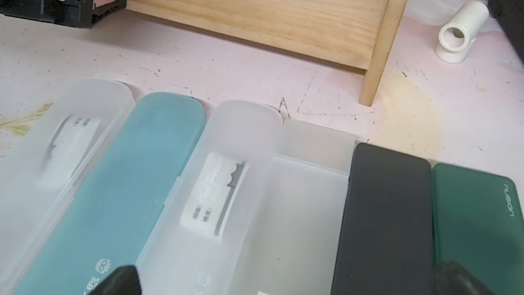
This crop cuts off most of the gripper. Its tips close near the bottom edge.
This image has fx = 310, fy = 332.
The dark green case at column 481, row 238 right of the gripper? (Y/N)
Y.

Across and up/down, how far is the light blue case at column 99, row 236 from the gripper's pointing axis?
5.9 inches left, then 4.5 inches down.

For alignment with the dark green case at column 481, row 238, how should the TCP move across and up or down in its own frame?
6.0 inches right, then 4.3 inches down.

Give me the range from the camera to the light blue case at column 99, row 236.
9.9 inches.

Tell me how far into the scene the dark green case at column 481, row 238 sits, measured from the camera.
9.6 inches.

